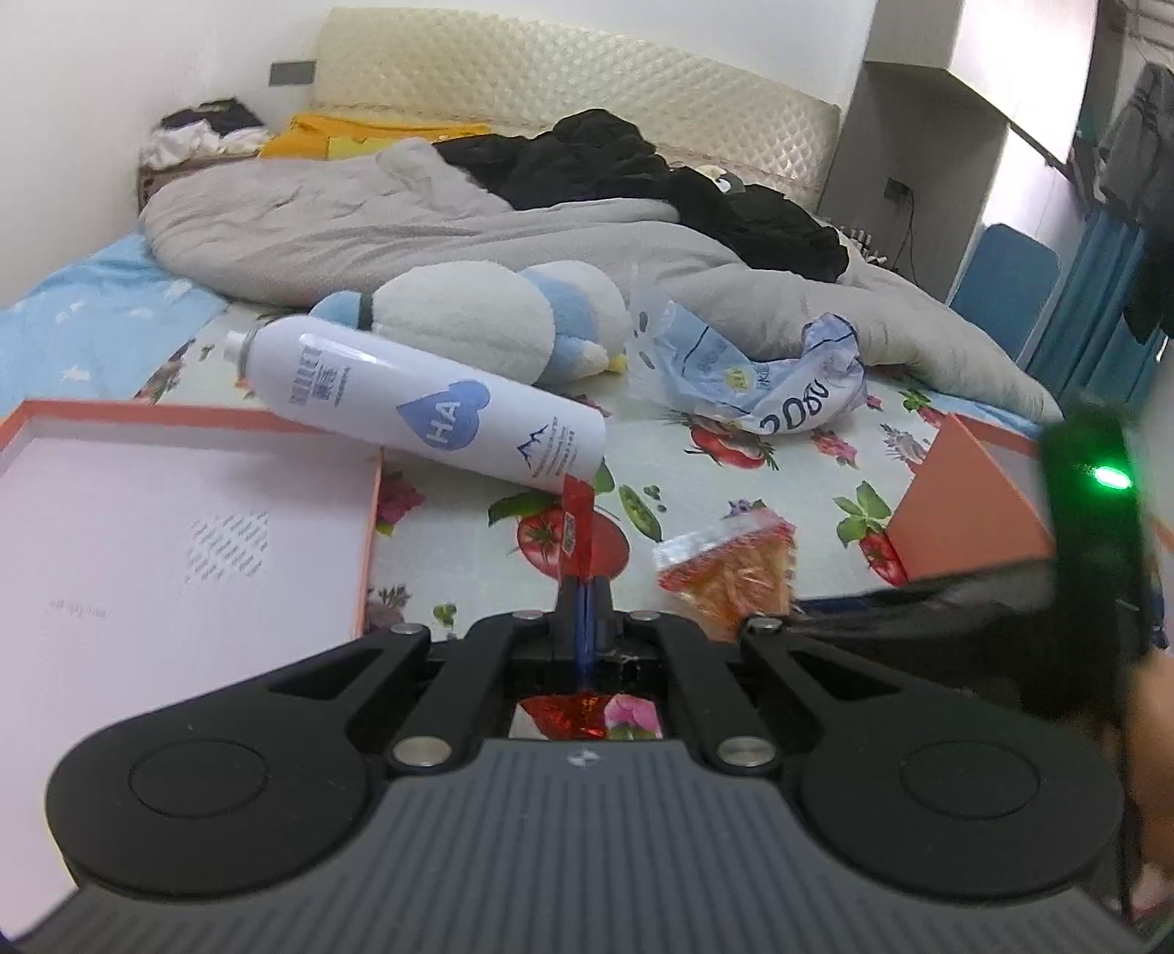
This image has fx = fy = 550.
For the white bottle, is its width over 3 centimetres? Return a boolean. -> True
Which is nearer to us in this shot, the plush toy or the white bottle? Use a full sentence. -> For the plush toy versus the white bottle, closer to the camera is the white bottle.
